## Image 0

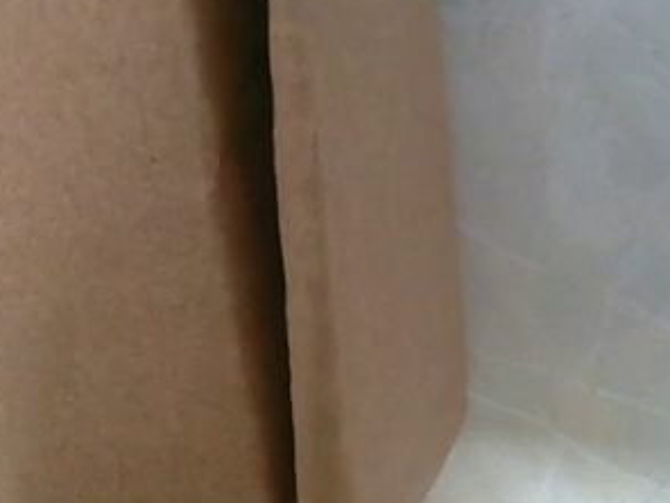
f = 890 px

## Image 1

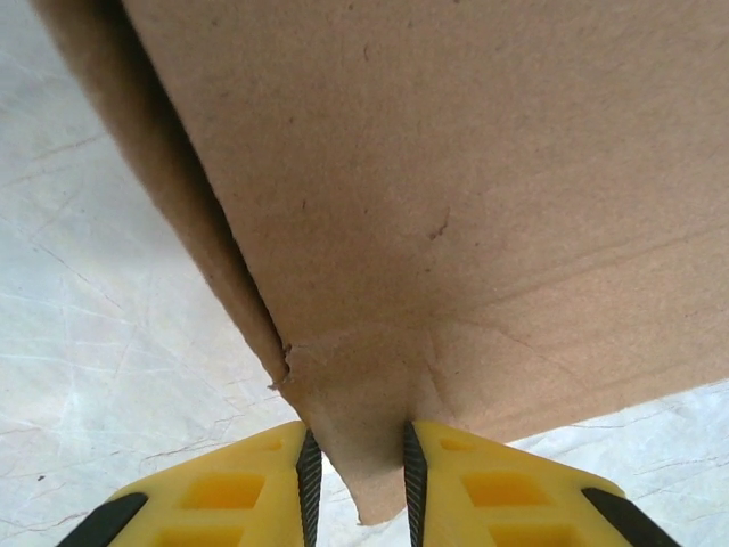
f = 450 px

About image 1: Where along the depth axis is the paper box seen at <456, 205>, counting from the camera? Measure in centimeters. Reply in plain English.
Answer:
The depth is 8.1 centimeters.
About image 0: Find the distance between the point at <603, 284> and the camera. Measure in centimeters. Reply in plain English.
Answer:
11.2 centimeters from the camera.
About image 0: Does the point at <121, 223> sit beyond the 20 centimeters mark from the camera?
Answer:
no
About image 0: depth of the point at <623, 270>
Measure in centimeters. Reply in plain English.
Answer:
Roughly 11.1 centimeters.
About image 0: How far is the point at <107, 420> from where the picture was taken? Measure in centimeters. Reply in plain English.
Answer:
8.3 centimeters or so.
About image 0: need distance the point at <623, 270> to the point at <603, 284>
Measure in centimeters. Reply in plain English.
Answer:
0.3 centimeters or so.
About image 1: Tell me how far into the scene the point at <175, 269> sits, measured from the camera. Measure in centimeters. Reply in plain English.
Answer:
Roughly 12.1 centimeters.
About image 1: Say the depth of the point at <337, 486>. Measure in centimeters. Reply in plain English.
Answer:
Estimated at 16.4 centimeters.
